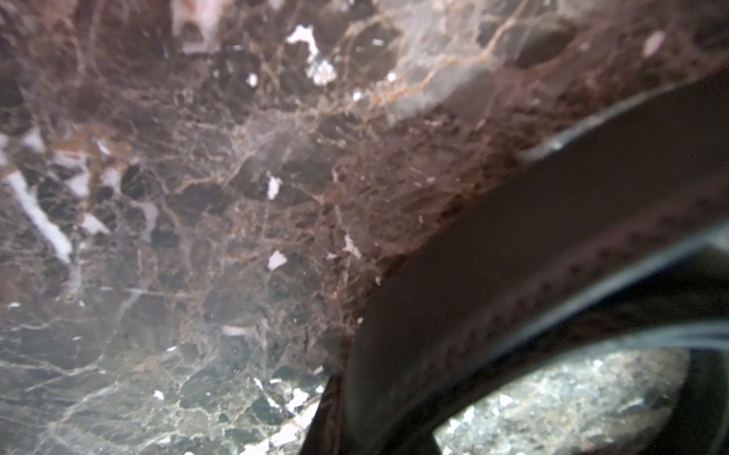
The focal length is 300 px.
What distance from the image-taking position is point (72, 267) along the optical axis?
88 millimetres

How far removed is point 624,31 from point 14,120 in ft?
0.450

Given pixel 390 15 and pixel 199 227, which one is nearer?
pixel 390 15

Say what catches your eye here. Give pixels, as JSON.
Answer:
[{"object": "stitched strap", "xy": [526, 256]}]

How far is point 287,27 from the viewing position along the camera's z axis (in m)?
0.062

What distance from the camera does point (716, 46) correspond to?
0.192ft

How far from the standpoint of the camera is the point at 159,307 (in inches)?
3.59

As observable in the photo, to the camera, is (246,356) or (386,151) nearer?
(386,151)

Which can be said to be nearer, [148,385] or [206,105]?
[206,105]

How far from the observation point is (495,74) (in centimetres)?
6.3

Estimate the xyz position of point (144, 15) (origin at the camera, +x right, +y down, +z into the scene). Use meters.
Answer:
(-0.046, -0.042, 0.062)

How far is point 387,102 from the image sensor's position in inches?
2.60

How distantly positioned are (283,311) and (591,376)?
0.314 feet

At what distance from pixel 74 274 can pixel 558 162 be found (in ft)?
0.428

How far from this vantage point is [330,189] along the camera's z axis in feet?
0.244

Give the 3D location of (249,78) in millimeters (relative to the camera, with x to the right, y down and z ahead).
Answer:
(-25, -31, 66)

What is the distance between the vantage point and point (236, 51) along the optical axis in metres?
0.064

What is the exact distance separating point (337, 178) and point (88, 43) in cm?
6.0
